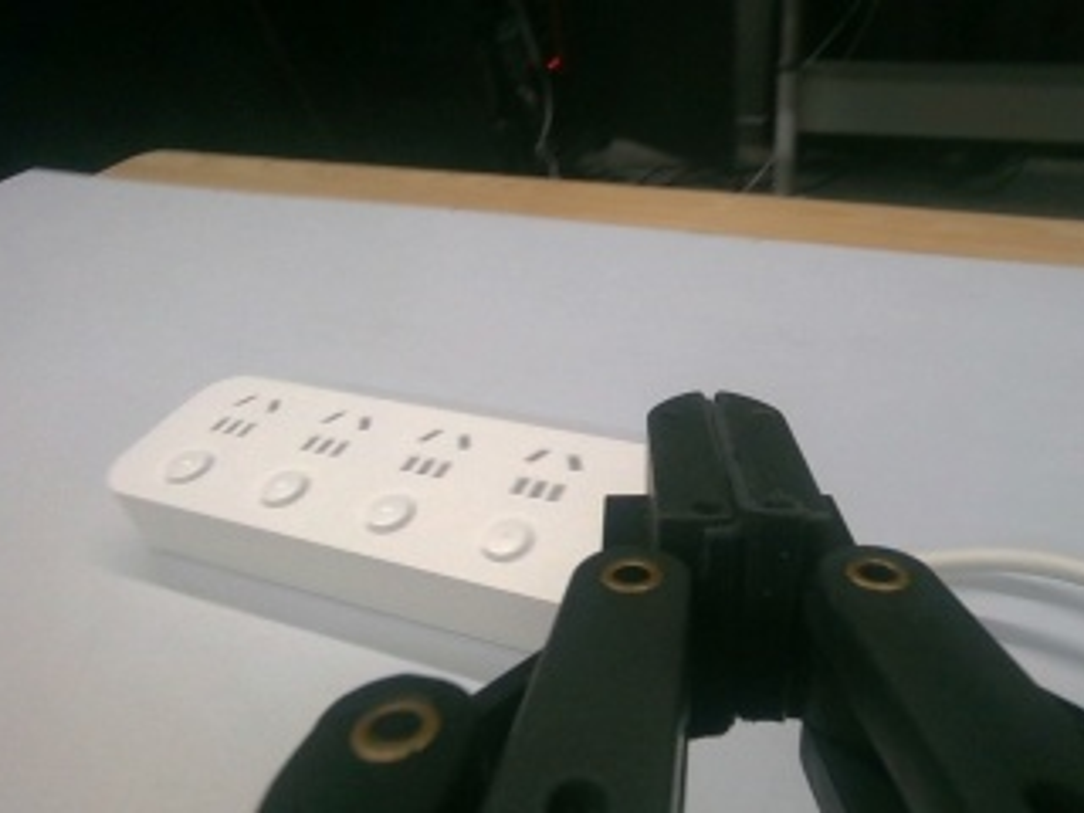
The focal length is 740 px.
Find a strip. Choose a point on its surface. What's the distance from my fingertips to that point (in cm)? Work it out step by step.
Where the fingertips would meet: at (687, 449), depth ≈ 11.2 cm
Strip: at (370, 492), depth ≈ 24.6 cm
Ahead = object depth − fingertip depth = 24.6 − 11.2 = 13.4 cm
Right of the fingertips ≈ -9.5 cm
Down from the fingertips ≈ 2.2 cm
Straight-line distance = √(ahead² + right² + down²) = √(13.4² + (-9.5)² + 2.2²) = 16.6 cm
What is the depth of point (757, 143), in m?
2.07
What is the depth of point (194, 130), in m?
1.24
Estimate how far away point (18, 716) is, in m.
0.22
